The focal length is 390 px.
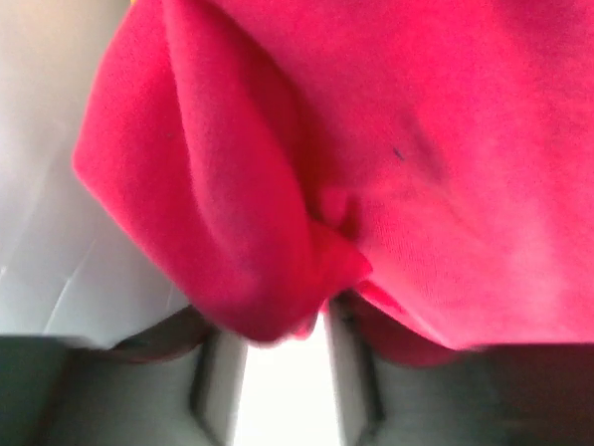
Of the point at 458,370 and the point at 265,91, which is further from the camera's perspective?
the point at 265,91

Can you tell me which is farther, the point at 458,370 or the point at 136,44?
the point at 136,44

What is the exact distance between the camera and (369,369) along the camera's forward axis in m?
0.081

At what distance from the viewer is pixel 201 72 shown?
7.9 cm

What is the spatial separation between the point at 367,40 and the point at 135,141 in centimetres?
5.4

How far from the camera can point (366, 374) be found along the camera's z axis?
85 mm

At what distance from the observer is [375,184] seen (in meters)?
0.104

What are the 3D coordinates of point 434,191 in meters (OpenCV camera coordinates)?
(0.037, -0.008, 0.104)

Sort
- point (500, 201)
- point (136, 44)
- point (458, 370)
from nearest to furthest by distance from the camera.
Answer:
point (458, 370) < point (136, 44) < point (500, 201)

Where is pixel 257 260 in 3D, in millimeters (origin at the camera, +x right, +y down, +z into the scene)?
(-9, 8, 85)

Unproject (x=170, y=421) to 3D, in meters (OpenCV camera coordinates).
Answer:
(-0.021, 0.033, 0.063)

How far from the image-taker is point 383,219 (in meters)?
0.109

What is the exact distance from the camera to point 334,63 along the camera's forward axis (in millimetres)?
85

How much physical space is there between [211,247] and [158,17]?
1.93 inches

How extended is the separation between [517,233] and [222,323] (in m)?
0.082

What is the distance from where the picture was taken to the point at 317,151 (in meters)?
0.098

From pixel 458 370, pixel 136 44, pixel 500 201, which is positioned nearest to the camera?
pixel 458 370

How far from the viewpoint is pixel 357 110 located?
0.304 ft

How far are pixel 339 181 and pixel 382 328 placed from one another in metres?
0.039

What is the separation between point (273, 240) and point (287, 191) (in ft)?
0.039

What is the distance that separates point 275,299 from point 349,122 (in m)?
0.046

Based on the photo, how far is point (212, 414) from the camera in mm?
94

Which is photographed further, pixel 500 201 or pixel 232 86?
pixel 500 201
